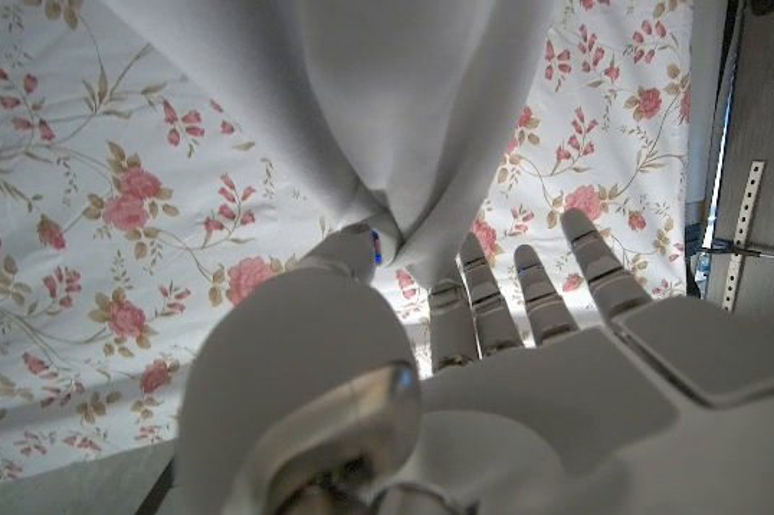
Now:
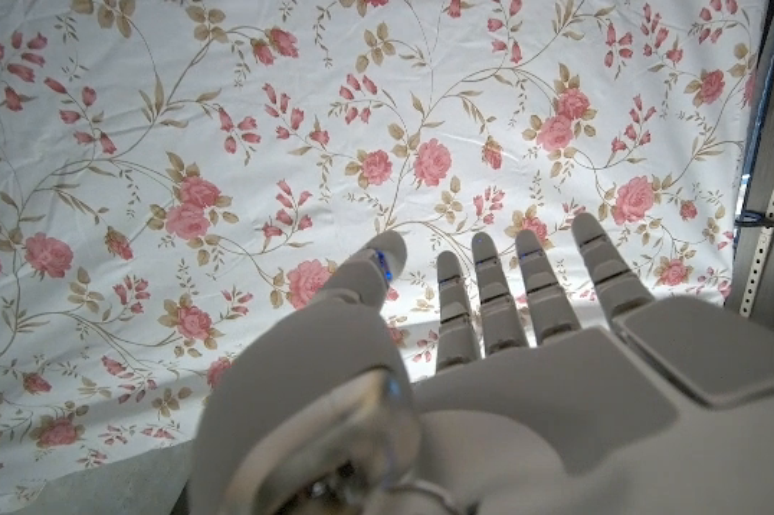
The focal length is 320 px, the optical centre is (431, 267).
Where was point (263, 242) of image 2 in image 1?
[204, 236]
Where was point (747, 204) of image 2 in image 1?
[716, 233]
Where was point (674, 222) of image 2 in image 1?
[623, 232]
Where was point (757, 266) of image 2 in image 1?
[729, 294]
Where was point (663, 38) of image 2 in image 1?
[600, 56]
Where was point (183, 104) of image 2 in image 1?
[127, 95]
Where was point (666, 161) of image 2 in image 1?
[611, 172]
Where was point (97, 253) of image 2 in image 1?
[27, 242]
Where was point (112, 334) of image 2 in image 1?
[37, 329]
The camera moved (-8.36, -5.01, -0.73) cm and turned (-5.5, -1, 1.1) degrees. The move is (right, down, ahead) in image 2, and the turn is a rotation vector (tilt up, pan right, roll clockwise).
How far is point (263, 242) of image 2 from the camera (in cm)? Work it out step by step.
In image 1: (204, 236)
Lens distortion: small
With the camera's turn undone = (204, 236) rotated by (5.5, 1, -1.1) degrees = (209, 210)
Disparity in x = 209 - 263 = -54 px
Pixels from centre = 209 - 431 = -222 px
Depth = (focal length · move right - pixels from centre · move ahead) / disparity = (320 · (-8.36) - (-222) · (-0.73)) / (-54) = (-2675.2 - 162.06) / (-54) = -2837.26 / (-54) = 52.5 cm
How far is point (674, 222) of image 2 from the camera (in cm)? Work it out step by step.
In image 1: (623, 232)
Lens distortion: small
With the camera's turn undone = (623, 232) rotated by (5.5, 1, -1.1) degrees = (633, 196)
Disparity in x = 633 - 674 = -41 px
Pixels from centre = 633 - 431 = 202 px
Depth = (focal length · move right - pixels from centre · move ahead) / disparity = (320 · (-8.36) - 202 · (-0.73)) / (-41) = (-2675.2 - (-147.46)) / (-41) = -2527.74 / (-41) = 61.7 cm
